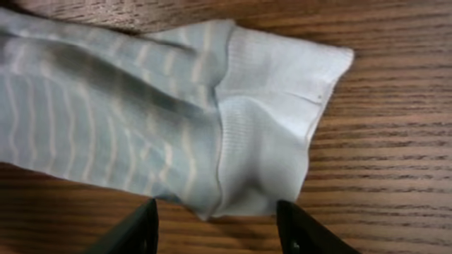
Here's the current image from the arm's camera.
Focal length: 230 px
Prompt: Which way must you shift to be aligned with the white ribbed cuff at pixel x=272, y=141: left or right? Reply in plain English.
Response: With the gripper as reference, the white ribbed cuff at pixel x=272, y=141 sits to the right.

